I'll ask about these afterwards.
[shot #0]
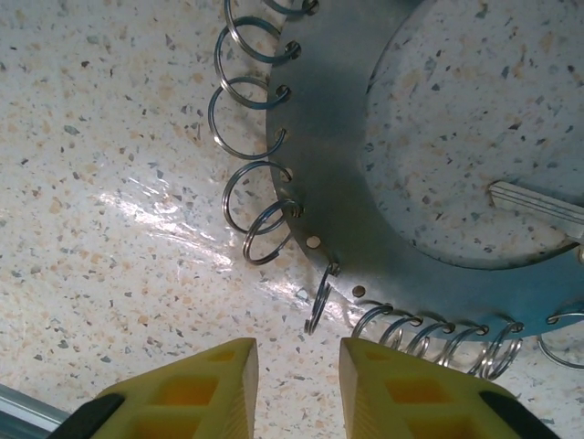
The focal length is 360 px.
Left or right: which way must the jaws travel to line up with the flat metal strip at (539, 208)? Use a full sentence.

Compared with the jaws, the flat metal strip at (539, 208) is off to the right.

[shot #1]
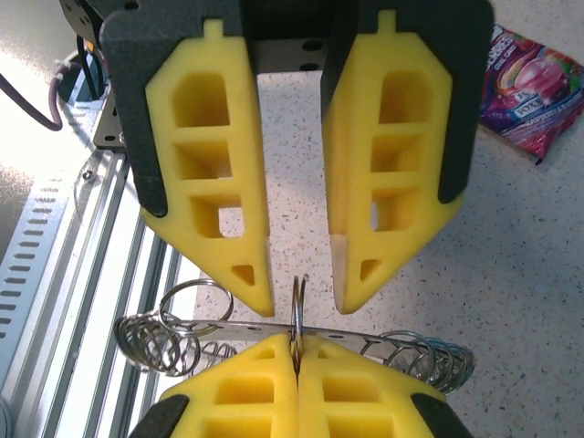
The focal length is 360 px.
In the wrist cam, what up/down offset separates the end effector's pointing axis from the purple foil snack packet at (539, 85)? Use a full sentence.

Aligning the fingers with the purple foil snack packet at (539, 85), as seen in the wrist camera, takes a vertical move of 4.1 centimetres up.

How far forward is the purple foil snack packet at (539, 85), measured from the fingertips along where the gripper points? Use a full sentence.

Along the tool axis, the purple foil snack packet at (539, 85) sits beyond the tool tip by 28.3 centimetres.

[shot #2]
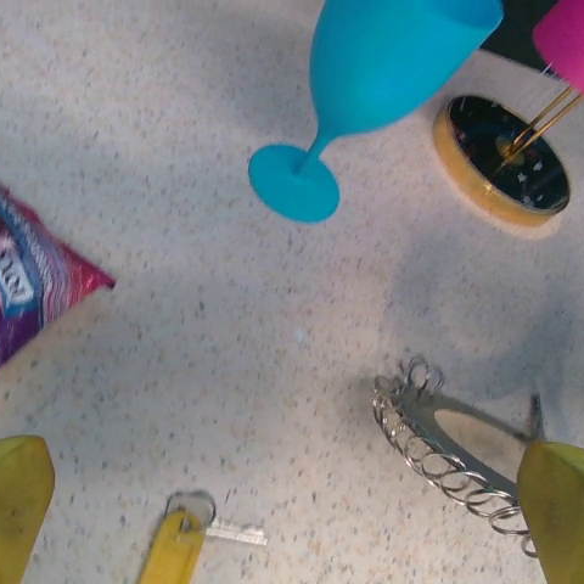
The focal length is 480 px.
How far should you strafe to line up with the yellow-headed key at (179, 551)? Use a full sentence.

I need to move sideways to line up with the yellow-headed key at (179, 551), and the move is 4.8 centimetres left.

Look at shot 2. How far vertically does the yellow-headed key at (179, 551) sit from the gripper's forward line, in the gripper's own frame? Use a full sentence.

Looking through the wrist camera, the vertical separation between the gripper's forward line and the yellow-headed key at (179, 551) is 13.3 centimetres down.

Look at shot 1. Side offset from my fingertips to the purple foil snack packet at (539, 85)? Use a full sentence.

To line the gripper up with the purple foil snack packet at (539, 85), it needs to move 22.6 centimetres right.

